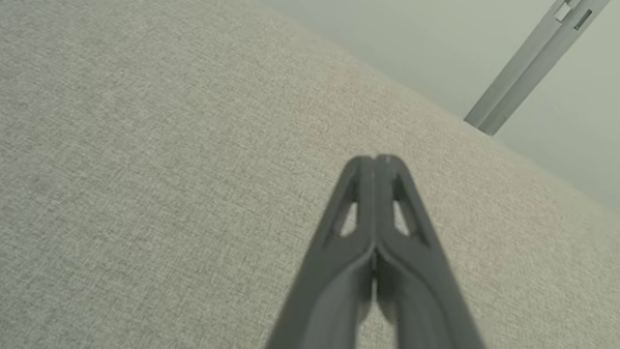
Relative to the camera, the surface at column 382, row 110 sits at a depth of 17.0 in.
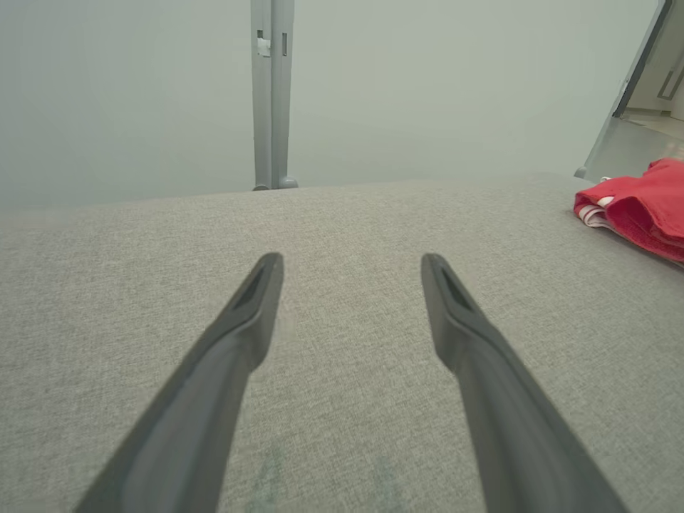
Relative to the camera, the surface at column 563, row 315 sits at a depth of 9.7 in.
